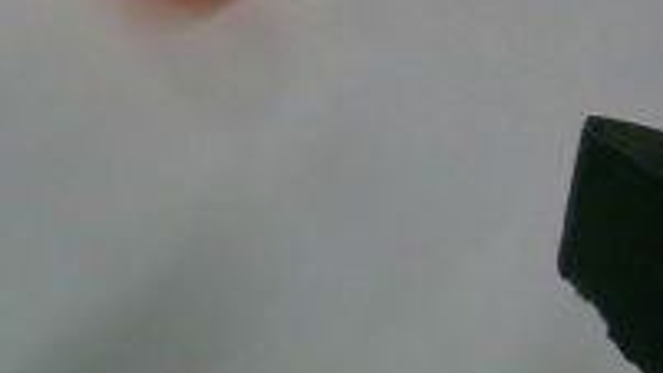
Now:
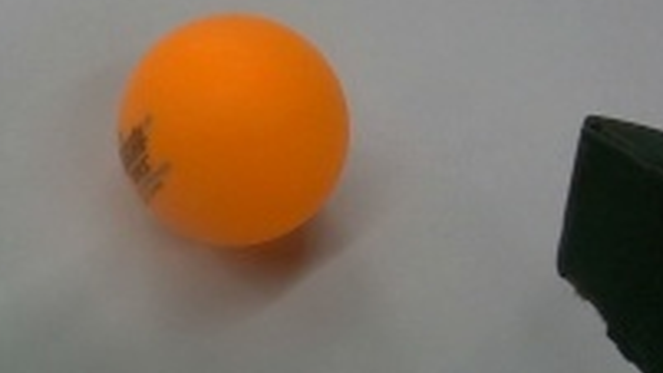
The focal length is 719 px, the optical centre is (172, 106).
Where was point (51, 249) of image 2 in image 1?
out of view
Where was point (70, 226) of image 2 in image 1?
out of view
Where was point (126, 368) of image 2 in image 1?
[112, 53]
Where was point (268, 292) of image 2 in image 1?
[203, 17]
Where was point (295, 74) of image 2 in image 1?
out of view
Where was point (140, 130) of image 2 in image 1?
out of view
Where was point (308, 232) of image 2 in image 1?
out of view
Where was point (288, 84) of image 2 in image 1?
out of view
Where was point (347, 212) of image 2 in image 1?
out of view
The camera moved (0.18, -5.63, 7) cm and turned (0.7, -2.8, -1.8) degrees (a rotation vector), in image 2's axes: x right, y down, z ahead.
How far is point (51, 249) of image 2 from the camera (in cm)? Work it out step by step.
In image 1: out of view, so can't triangulate
Estimated depth ≈ 13.3 cm
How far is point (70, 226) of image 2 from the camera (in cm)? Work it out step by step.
In image 1: out of view, so can't triangulate
Estimated depth ≈ 13.6 cm
